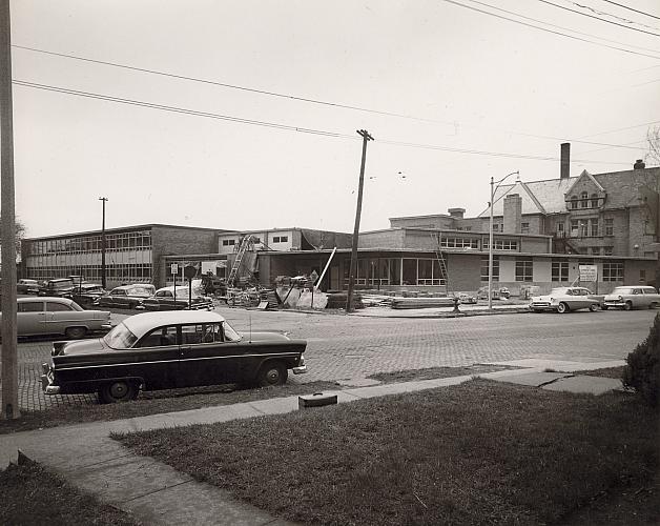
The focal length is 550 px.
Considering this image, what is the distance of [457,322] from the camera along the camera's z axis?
26156 millimetres

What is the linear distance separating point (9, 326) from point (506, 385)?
25.8 ft

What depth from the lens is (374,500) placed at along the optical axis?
4359 millimetres

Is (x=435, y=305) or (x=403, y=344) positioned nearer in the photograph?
(x=403, y=344)

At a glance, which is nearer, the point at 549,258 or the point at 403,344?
the point at 403,344

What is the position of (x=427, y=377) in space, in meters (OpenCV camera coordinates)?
(1.95, 2.29, 10.97)

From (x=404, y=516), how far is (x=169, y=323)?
643 centimetres

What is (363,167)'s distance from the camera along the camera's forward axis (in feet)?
106

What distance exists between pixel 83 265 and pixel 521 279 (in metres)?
57.2

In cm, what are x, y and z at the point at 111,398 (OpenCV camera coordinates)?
(-359, 222, 900)

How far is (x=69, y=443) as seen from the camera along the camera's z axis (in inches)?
251

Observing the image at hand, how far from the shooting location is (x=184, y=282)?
54.2 meters

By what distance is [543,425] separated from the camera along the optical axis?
6.29 meters

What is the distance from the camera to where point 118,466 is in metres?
5.50

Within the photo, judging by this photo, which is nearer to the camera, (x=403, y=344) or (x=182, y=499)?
(x=182, y=499)

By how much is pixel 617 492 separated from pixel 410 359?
30.5ft

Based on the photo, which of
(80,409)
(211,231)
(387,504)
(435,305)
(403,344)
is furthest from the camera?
(211,231)

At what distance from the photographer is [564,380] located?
977cm

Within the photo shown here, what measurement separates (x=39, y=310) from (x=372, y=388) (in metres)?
13.8

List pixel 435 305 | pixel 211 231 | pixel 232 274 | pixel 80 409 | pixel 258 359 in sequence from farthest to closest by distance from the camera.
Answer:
pixel 211 231 → pixel 232 274 → pixel 435 305 → pixel 258 359 → pixel 80 409

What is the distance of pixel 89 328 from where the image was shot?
19094 mm

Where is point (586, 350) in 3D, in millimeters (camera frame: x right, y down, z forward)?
(7334, 2505, 15609)

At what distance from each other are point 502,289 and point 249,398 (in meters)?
38.7
